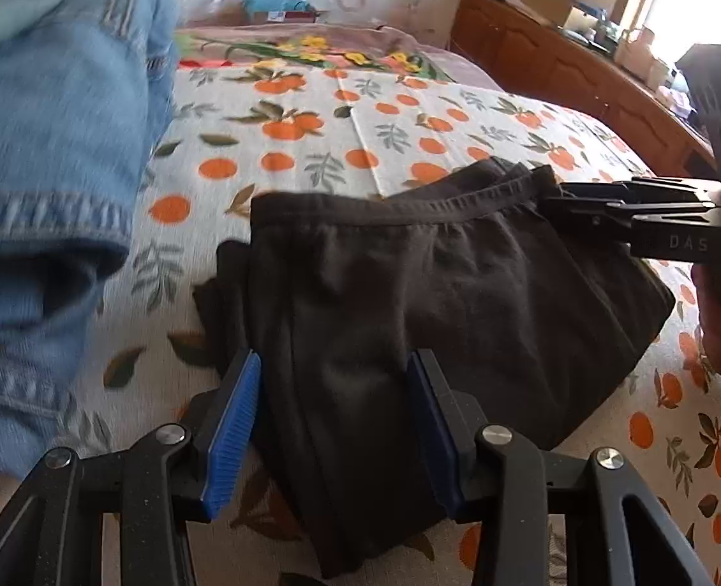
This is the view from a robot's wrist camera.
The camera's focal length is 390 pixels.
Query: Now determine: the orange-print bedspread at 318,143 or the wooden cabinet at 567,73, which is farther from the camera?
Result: the wooden cabinet
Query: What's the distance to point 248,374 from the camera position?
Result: 10.7 centimeters
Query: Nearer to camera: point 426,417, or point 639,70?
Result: point 426,417
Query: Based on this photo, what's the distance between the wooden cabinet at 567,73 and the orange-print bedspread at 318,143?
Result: 157.3 centimeters
